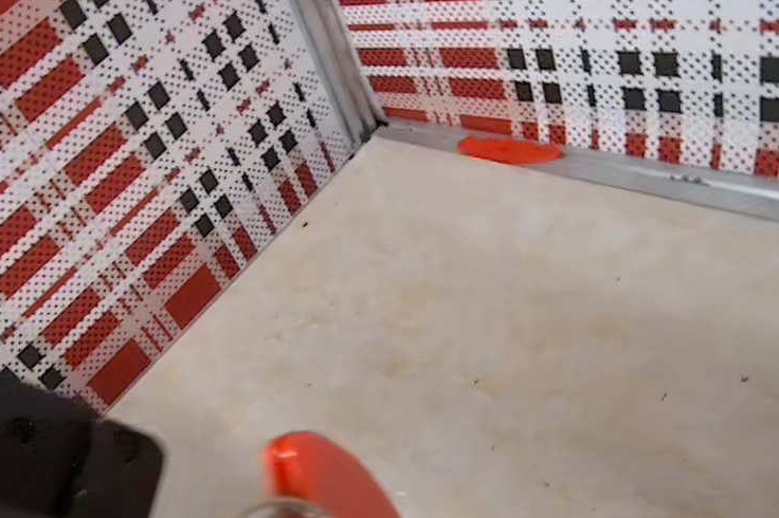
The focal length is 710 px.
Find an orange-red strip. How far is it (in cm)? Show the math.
Position in the image: (506, 150)
Edge pixels: (457, 146), (561, 156)
Apparent span = sqrt((561 - 457)^2 + (156 - 146)^2) = 104 px
Real span ≈ 10.7 cm
Depth = focal length * real span / apparent span = 710 * 10.7 / 104 = 73.0 cm
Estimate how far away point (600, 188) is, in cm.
61.5
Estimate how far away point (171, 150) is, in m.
0.74
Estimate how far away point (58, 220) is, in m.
0.69
